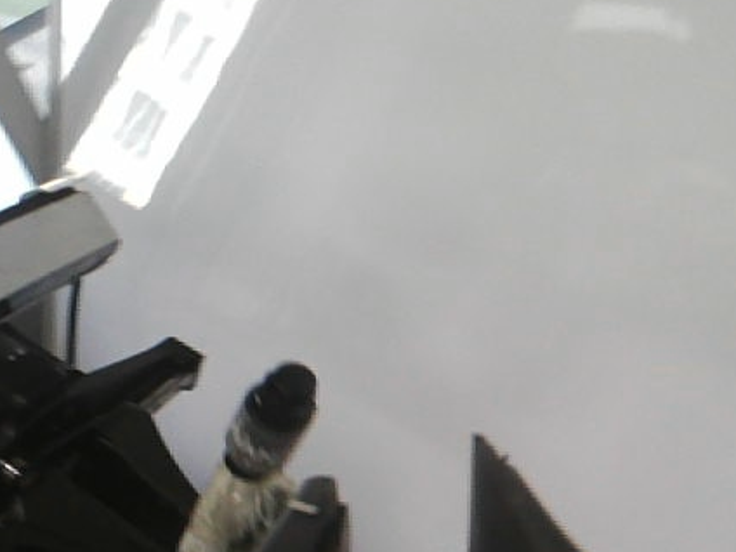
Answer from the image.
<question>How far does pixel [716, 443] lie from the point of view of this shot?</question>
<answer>Roughly 36.5 cm.</answer>
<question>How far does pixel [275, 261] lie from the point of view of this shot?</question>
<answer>Roughly 56.7 cm.</answer>
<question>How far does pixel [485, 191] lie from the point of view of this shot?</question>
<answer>Roughly 44.0 cm.</answer>
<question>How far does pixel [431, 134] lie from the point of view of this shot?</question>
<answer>Roughly 46.1 cm.</answer>
